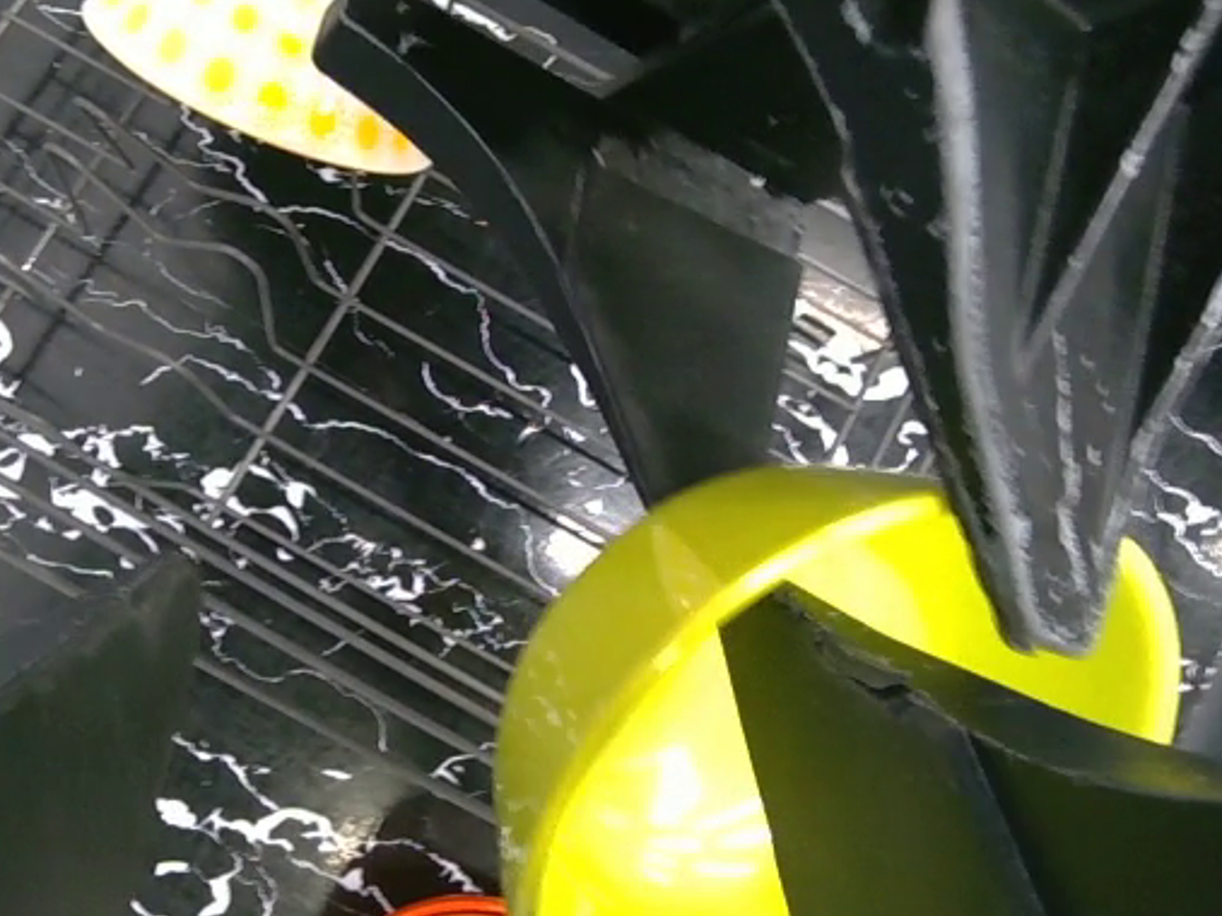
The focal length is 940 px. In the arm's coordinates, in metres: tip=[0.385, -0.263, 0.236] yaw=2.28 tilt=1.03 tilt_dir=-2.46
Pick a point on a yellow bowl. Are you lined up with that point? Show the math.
Yellow bowl: at (639, 864)
Spot straight below the gripper: (432, 598)
Offset right in the image: about 0.031 m
Offset up in the image: about -0.047 m
Image right, in the arm's axes = (cos(yaw), sin(yaw)) = (cos(2.28), sin(2.28)) = (-0.651, 0.759)
Image up, in the arm's axes = (-sin(yaw), cos(yaw)) = (-0.759, -0.651)
Move = offset right * image right + offset up * image up = 0.031 * (-0.651, 0.759) + (-0.047) * (-0.759, -0.651) = (0.015, 0.054) m
Target = tip + move = (0.385, -0.263) + (0.015, 0.054) = (0.400, -0.209) m
Length of the move = sqrt(0.015^2 + 0.054^2) = 0.056 m
Lined up (within 0.02 m)? 0.056 >= 0.02, so no
